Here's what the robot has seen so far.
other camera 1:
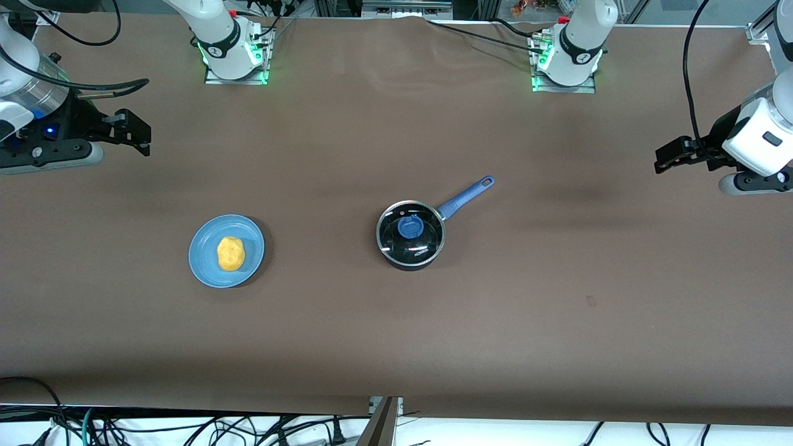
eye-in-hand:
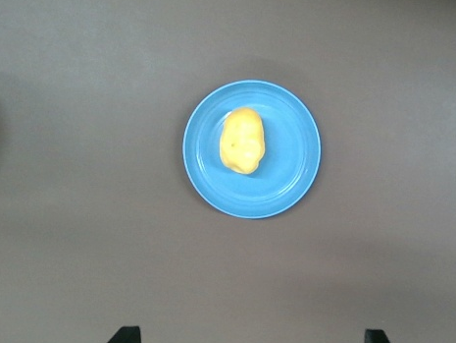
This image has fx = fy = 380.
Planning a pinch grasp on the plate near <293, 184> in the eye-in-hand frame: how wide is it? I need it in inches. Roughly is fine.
Somewhere near 8in.
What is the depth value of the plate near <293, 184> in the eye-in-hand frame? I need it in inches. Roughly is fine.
Depth: 22in.
